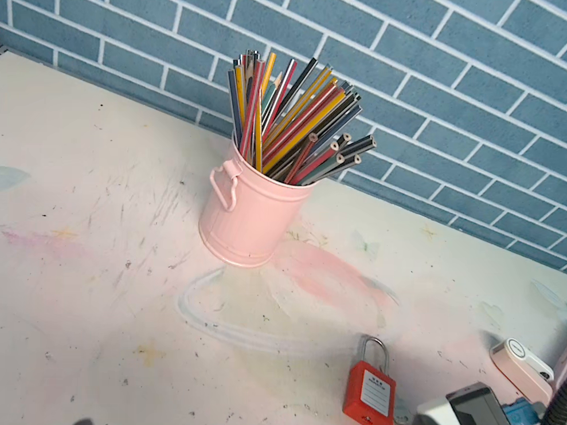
> Estimate depth: the red padlock at x=369, y=392. Use centimeters. No need to be exact.
36
> For this image, is the spot at pixel x=180, y=12 less than 30 cm away from the camera?
No
> What is the true 3D distance from the spot at pixel x=48, y=348 to the red padlock at x=369, y=392? Use centimeters. No need to be exact.
27
> Could you estimate how far the spot at pixel x=518, y=53 is from the camera? Use centimeters. No need to be exact.
52
> please estimate depth for the spot at pixel x=300, y=201
Use centimeters. No need to be exact.
37
> How much more distant from the viewpoint is the spot at pixel x=362, y=79 than the spot at pixel x=207, y=336? Use centimeters. No need to be exact.
20
> What's the distance to the spot at pixel x=200, y=405 from the camera position? Use centimeters. No need to be exact.
30
